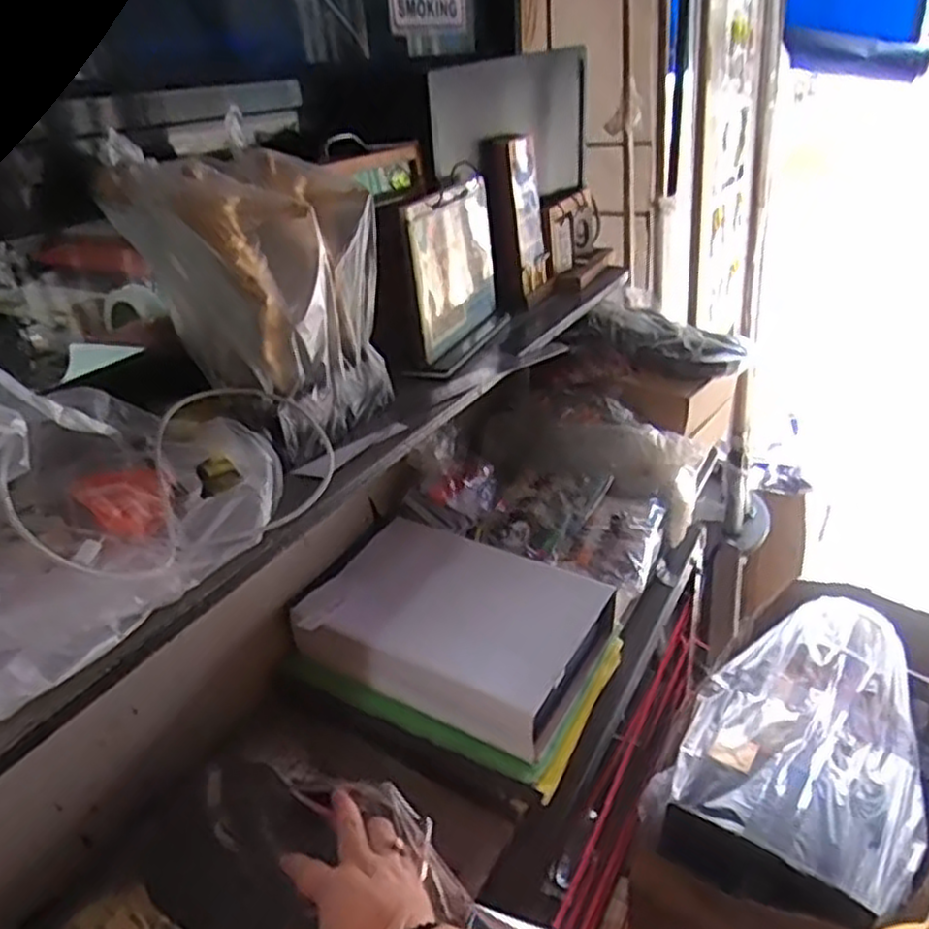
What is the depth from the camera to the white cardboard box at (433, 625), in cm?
80.6
